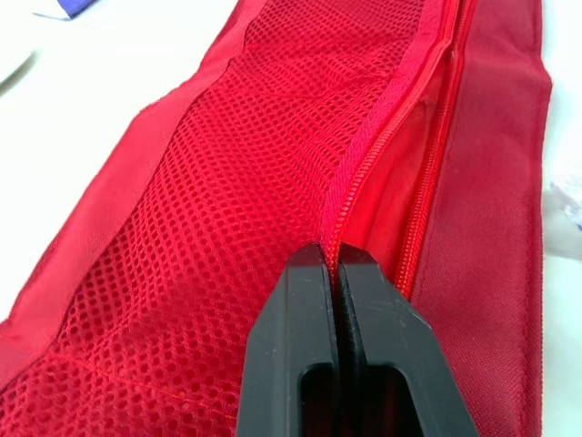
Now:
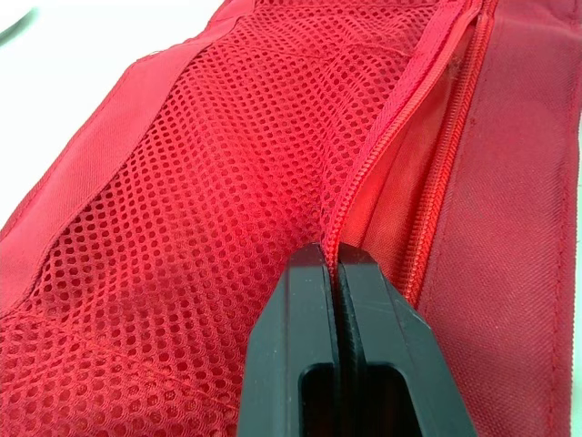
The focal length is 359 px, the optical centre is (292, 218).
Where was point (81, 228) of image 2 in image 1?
[100, 271]
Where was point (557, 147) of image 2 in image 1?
[525, 176]
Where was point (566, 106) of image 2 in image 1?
[530, 139]
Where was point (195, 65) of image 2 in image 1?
[194, 110]
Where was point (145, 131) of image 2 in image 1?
[151, 175]
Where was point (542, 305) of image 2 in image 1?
[520, 322]
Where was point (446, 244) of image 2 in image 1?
[435, 272]
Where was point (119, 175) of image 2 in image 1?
[131, 218]
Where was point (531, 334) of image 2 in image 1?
[512, 348]
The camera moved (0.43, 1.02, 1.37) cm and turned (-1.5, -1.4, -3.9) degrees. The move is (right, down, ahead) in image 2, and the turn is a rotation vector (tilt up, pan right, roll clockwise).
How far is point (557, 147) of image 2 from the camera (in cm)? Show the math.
In image 1: (525, 176)
Lens distortion: small
With the camera's turn undone = (525, 176) rotated by (1.5, 1.4, 3.9) degrees = (541, 182)
Shift in y = 182 − 147 = 35 px
Pixels from centre = 182 − 218 = -36 px
Depth = (focal length × move down − pixels from centre × move ahead) / shift = (359 × 1.02 − (-36) × 1.37) / 35 = (366.18 − (-49.32)) / 35 = 415.5 / 35 = 11.9 cm
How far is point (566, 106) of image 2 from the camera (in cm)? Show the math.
In image 1: (530, 139)
Lens distortion: small
With the camera's turn undone = (530, 139) rotated by (1.5, 1.4, 3.9) degrees = (550, 145)
Shift in y = 145 − 106 = 39 px
Pixels from centre = 145 − 218 = -73 px
Depth = (focal length × move down − pixels from centre × move ahead) / shift = (359 × 1.02 − (-73) × 1.37) / 39 = (366.18 − (-100.01)) / 39 = 466.19 / 39 = 12.0 cm
